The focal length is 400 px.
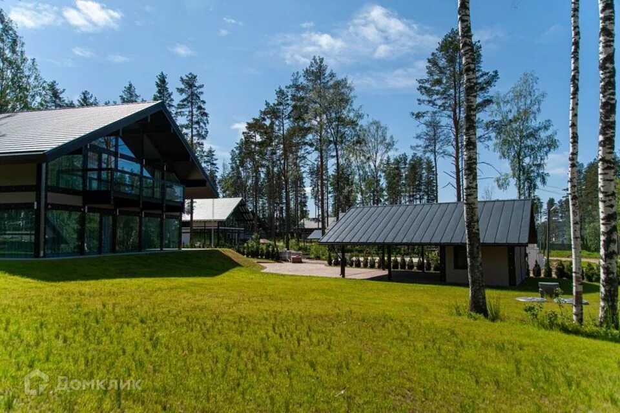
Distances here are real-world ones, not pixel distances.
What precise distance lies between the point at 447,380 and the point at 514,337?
248cm

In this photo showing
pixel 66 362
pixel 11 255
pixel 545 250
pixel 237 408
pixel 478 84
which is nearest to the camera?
pixel 237 408

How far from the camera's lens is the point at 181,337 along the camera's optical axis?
5.20 meters

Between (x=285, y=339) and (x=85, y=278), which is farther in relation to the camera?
(x=85, y=278)

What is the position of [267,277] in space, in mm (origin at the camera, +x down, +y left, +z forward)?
(2867, 1725, 16016)

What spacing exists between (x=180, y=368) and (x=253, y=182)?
55.9 m

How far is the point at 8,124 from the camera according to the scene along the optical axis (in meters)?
17.1

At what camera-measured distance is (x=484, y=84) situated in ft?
84.4

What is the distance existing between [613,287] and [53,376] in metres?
8.48

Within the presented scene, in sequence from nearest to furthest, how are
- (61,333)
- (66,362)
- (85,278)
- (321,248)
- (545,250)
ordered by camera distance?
(66,362) < (61,333) < (85,278) < (321,248) < (545,250)

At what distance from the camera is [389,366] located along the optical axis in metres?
4.45

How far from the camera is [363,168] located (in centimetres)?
3847

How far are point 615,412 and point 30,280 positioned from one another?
39.0 ft

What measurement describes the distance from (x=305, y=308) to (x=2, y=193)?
1334 centimetres

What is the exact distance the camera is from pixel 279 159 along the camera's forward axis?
3703 cm

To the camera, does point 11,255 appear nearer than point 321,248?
Yes

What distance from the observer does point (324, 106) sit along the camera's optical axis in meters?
28.7

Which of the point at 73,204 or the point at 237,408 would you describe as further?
the point at 73,204

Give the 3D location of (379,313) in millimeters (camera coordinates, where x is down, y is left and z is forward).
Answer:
(2030, -1311, 7527)

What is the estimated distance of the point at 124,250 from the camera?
62.9 ft

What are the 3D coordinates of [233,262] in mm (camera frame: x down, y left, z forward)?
(2954, 4001, 20844)

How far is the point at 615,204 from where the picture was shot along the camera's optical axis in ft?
22.5

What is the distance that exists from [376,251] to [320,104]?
45.7ft
